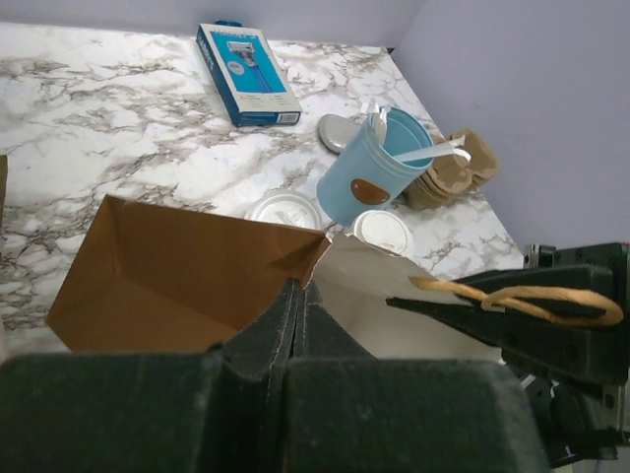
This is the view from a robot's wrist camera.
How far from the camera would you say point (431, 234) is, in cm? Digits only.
67.8

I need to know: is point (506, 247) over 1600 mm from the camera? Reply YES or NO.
NO

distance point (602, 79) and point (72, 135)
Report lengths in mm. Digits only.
808

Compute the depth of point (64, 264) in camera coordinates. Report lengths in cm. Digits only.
40.5

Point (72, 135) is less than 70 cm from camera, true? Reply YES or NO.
YES

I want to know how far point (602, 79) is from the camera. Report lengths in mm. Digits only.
634

